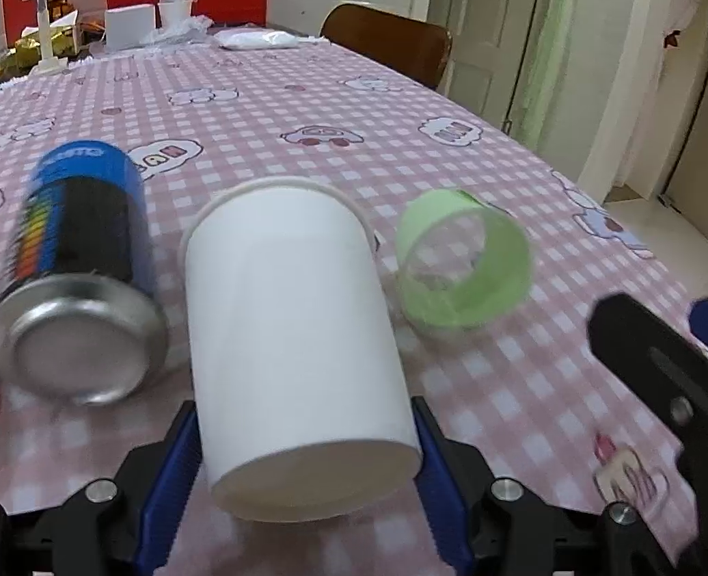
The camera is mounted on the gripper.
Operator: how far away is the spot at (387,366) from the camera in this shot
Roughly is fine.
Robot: 0.10m.
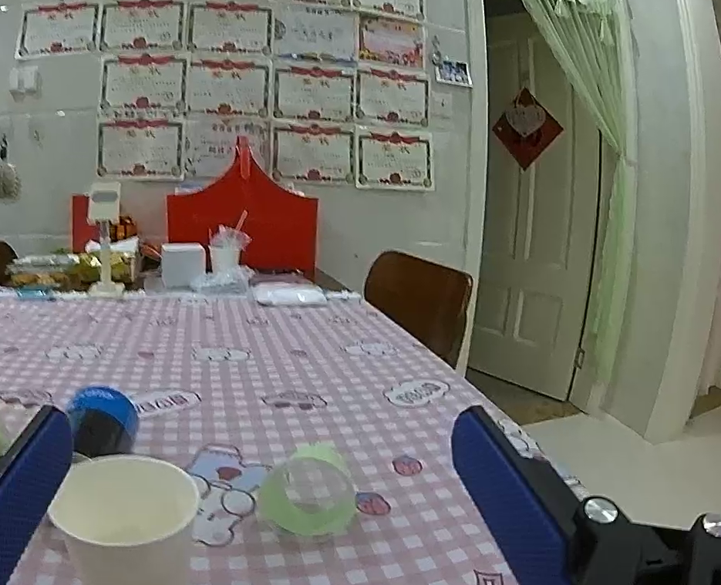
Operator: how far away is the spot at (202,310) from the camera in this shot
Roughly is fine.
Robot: 0.83m.
